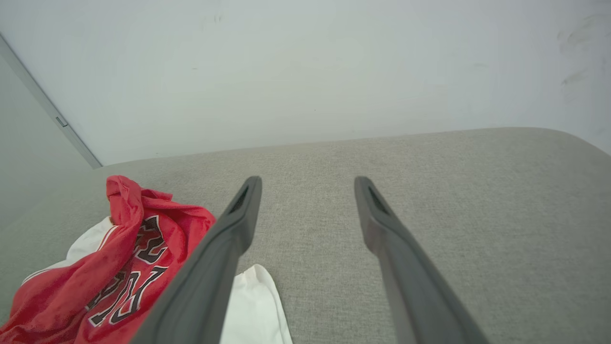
The camera's distance to the spot at pixel 326,262 comes out to 23.8 centimeters.
Of the spot at pixel 146,97 and the spot at pixel 527,239, the shallower in depth is the spot at pixel 527,239.
The range from the camera to the spot at pixel 54,20 is 56.0 centimeters.
